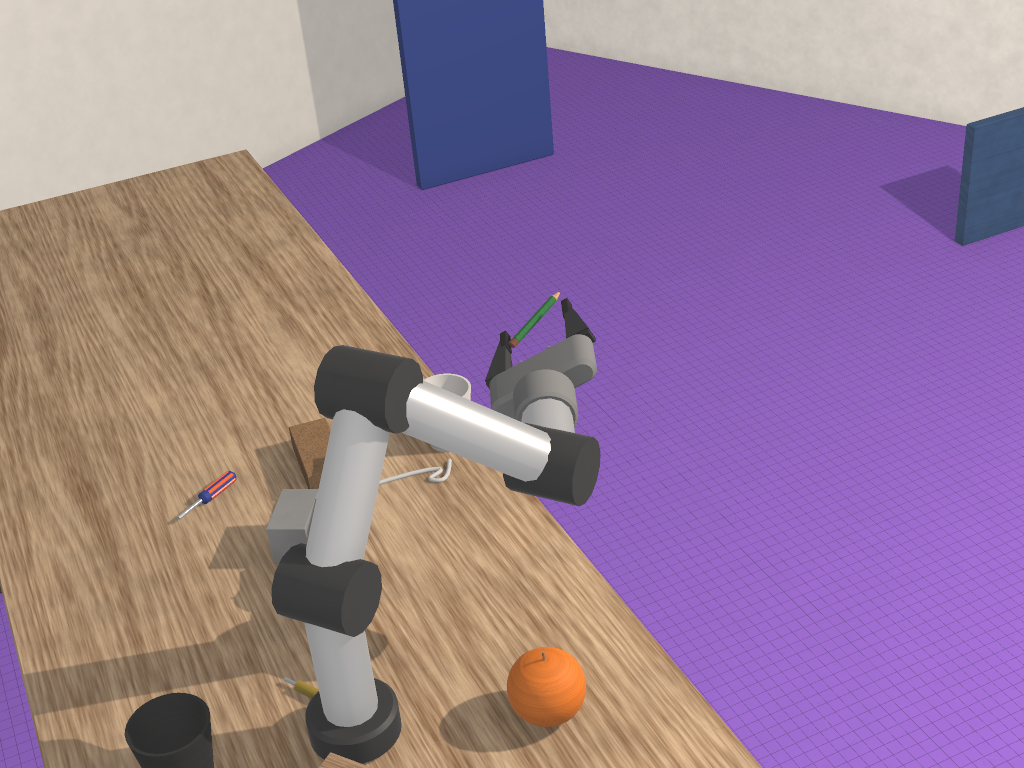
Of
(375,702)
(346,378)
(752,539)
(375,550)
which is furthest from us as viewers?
(752,539)

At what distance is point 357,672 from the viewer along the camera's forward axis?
1.255 metres

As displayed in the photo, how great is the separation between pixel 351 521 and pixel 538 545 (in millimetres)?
375

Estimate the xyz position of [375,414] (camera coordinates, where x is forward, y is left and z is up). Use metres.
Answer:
(1.195, 0.117, -0.026)

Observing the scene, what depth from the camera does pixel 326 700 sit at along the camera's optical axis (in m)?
1.274

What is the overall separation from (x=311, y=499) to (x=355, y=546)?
1.173 feet

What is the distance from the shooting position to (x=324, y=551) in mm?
1202

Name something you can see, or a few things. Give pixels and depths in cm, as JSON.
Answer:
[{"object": "block", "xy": [290, 520], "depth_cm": 152.7}, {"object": "plug", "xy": [303, 687], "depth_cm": 136.6}]

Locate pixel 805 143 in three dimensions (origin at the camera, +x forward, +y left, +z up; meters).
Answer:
(4.379, -0.924, 0.757)

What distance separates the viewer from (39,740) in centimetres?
135.0

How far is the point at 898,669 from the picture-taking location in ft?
8.087

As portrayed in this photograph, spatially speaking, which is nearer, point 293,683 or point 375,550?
point 293,683

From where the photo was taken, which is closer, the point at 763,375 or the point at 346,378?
the point at 346,378

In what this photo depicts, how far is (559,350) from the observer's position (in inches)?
56.33

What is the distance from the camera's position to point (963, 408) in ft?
10.212

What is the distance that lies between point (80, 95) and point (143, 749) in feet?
9.990

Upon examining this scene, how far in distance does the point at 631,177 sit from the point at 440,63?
675 mm

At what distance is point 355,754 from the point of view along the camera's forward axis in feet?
4.193
